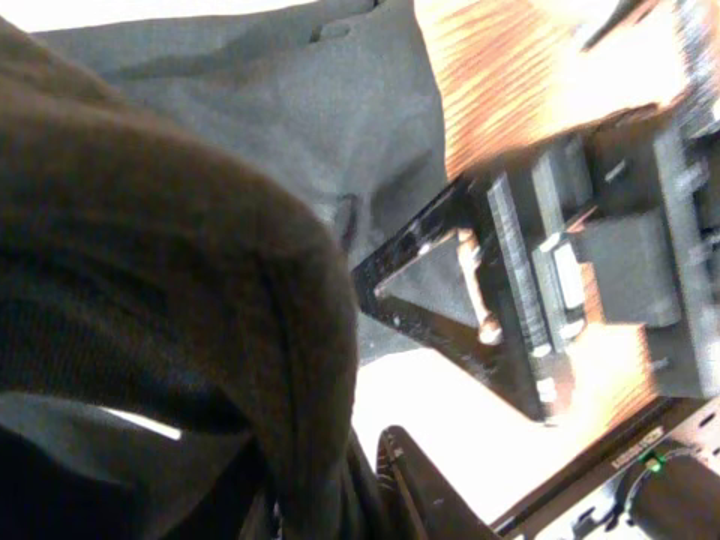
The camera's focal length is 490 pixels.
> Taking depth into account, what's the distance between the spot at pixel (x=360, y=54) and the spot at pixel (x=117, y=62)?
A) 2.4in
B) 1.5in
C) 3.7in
C)
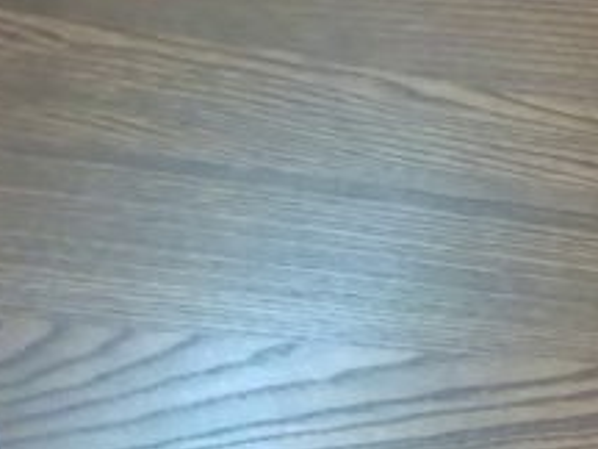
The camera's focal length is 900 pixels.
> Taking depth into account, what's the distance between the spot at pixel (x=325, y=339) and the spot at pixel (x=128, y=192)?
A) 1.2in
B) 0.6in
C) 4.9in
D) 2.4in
C)
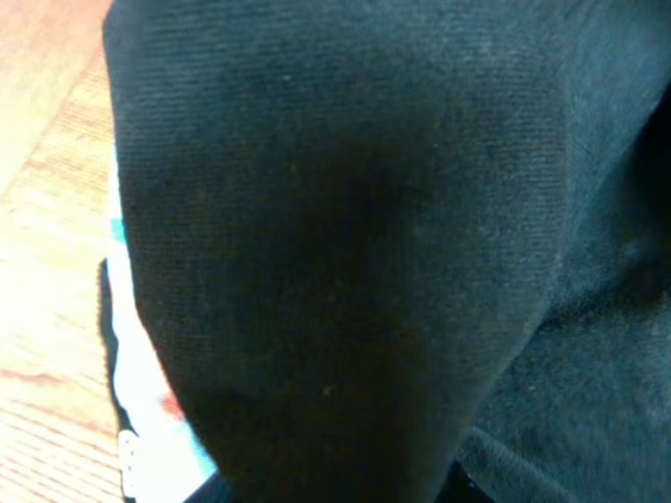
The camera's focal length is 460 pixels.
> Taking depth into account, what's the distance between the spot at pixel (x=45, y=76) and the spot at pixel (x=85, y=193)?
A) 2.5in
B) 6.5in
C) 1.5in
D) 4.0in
D)
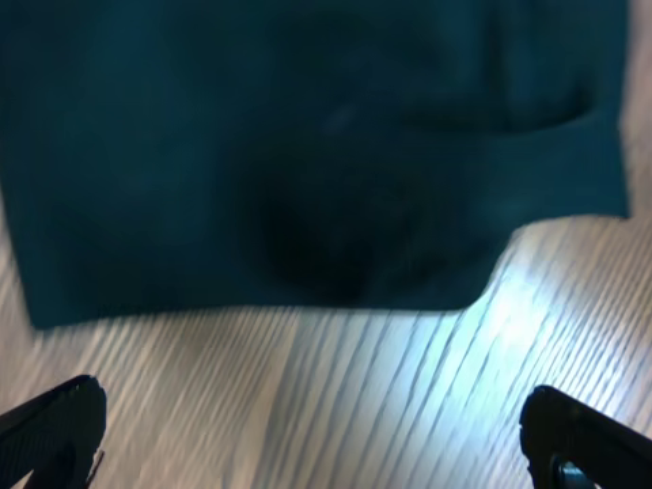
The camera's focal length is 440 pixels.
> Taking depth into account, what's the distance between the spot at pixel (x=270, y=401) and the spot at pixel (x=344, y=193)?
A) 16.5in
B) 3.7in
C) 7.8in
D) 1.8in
B)
